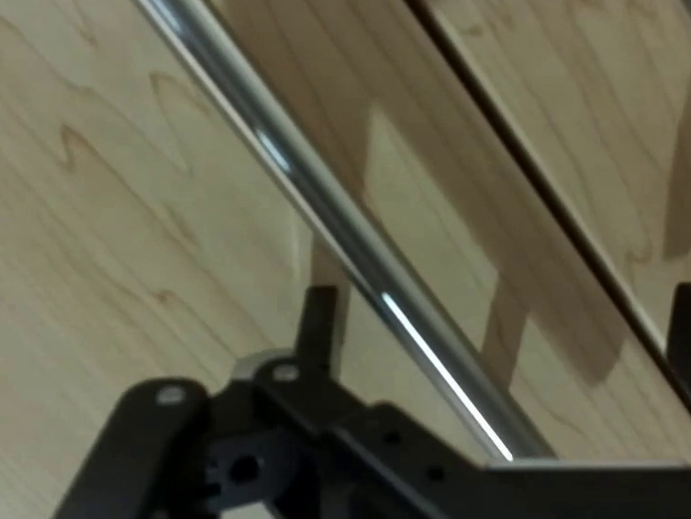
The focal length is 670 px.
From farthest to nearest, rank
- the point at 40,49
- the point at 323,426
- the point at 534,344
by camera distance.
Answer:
the point at 534,344 → the point at 40,49 → the point at 323,426

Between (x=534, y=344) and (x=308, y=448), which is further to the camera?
(x=534, y=344)

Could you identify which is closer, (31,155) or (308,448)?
(308,448)

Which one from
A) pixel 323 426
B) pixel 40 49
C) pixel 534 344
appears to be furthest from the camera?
pixel 534 344

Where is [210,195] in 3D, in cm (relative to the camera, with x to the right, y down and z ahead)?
(-3.2, -1.5, 16.1)

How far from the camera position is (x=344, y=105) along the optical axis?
0.528 ft

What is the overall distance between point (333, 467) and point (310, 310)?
5.4 centimetres

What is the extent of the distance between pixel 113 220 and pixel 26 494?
0.07 metres

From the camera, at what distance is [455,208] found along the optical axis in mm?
167

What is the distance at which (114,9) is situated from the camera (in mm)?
152

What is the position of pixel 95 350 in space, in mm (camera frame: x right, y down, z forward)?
(-59, 22, 165)

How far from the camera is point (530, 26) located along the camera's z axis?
0.16m

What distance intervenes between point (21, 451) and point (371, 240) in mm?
101

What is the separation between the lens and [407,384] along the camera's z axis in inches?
6.78

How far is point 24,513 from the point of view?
0.564ft

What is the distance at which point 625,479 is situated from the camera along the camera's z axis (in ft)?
0.30

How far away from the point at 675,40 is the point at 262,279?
0.12m

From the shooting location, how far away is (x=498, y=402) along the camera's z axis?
0.15 metres

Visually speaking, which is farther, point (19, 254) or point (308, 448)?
point (19, 254)

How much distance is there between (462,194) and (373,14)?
0.158 feet

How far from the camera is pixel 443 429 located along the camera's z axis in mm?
175

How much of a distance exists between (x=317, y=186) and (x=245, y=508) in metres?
0.09

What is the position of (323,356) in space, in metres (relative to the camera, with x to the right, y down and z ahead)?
(-0.004, 0.018, 0.127)
